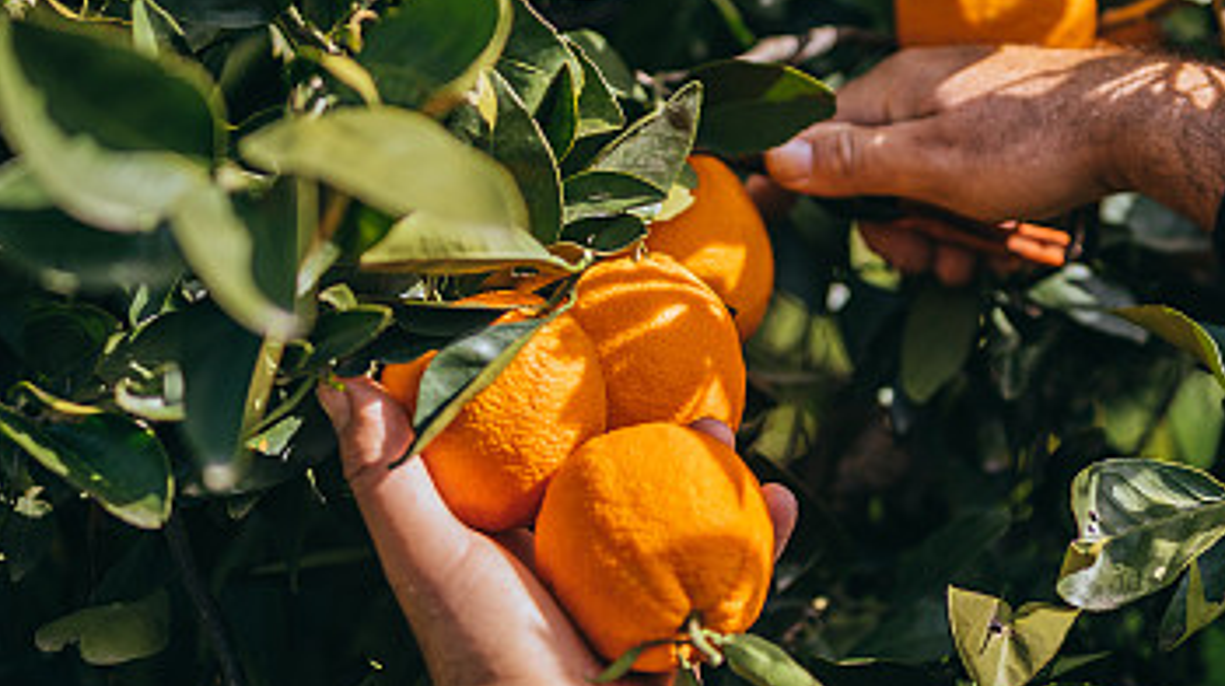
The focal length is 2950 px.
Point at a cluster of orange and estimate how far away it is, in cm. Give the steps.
Pixel: (628, 435)
Endpoints: (589, 642), (694, 159)
Size in the image = sqrt((694 - 589)^2 + (642 - 159)^2) = 494 px
Physical size ≈ 15.8 cm
Distance = focal length * physical size / size in the image = 2950 * 15.8 / 494 = 94.4 cm
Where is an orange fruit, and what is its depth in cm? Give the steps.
Pixel: (656, 540)
Endpoints: (537, 544), (771, 537)
Size in the image = sqrt((771 - 537)^2 + (544 - 537)^2) = 234 px
Physical size ≈ 7.4 cm
Distance = focal length * physical size / size in the image = 2950 * 7.4 / 234 = 93.3 cm
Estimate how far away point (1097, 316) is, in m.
1.187
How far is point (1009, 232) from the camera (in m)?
1.148
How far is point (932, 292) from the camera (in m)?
1.160
